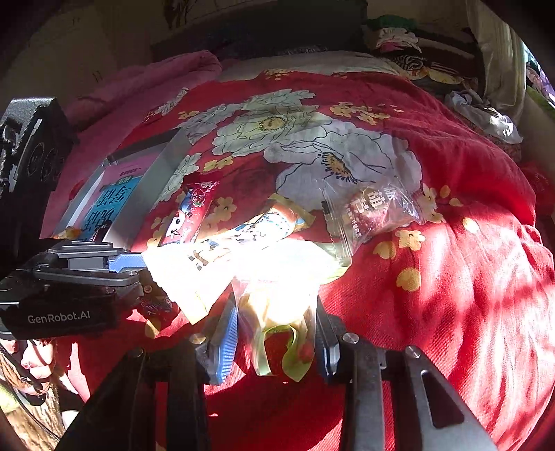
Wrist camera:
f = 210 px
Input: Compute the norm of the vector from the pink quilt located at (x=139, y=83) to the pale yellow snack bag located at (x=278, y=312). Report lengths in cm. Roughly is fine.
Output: Approx. 96 cm
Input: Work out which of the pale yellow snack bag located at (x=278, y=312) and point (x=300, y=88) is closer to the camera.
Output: The pale yellow snack bag located at (x=278, y=312)
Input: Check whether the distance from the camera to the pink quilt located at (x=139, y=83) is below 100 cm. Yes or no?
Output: Yes
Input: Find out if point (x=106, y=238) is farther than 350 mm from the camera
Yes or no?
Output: No
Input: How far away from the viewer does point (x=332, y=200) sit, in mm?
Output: Approx. 149 mm
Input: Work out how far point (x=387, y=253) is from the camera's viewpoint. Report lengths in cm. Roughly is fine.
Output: Approx. 13 cm
